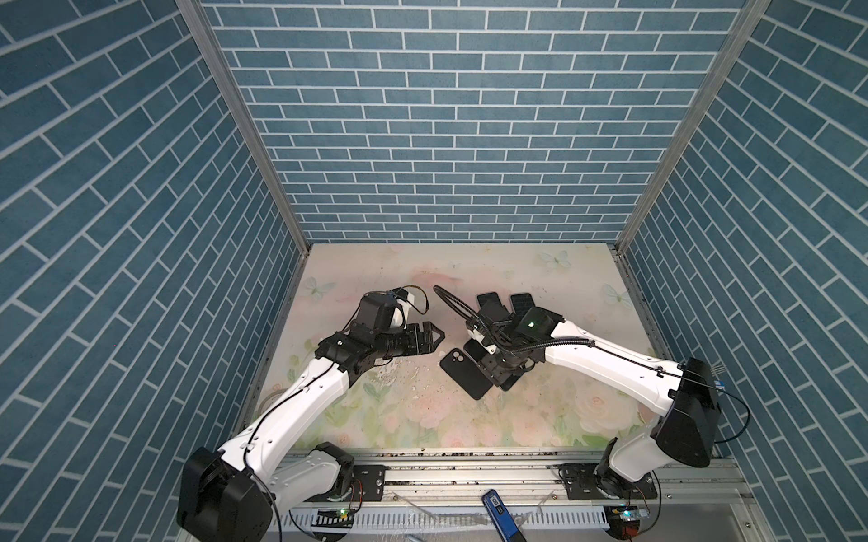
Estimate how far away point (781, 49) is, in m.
0.681
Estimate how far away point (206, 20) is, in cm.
73.3
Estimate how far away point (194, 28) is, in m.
0.726
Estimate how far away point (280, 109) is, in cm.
89.3
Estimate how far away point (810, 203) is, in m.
0.612
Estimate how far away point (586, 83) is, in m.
0.843
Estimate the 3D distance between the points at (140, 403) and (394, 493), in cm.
52.4
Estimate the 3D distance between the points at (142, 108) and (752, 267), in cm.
126.9
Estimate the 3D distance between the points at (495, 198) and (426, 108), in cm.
36.4
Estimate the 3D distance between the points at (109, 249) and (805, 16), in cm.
130.6
